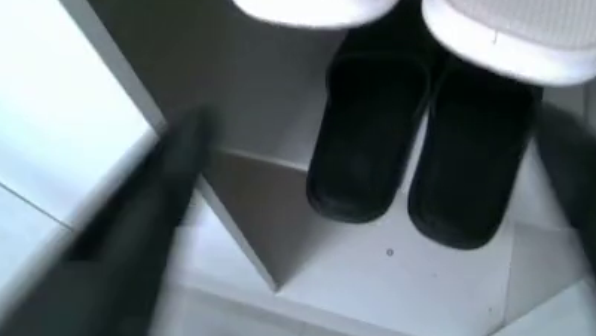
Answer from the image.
Is the spot at 295,98 or the spot at 556,14 the nearer one? -> The spot at 556,14
distance camera the spot at 479,237 -> About 38.9 cm
distance camera the spot at 462,167 -> About 40.4 cm
i need the depth for the spot at 512,125 -> About 39.9 cm
Estimate how far from the lens the spot at 448,152 is. -> About 41.0 cm
How far apart, point to point, are the spot at 462,167 and the spot at 473,165? -> About 0.9 cm
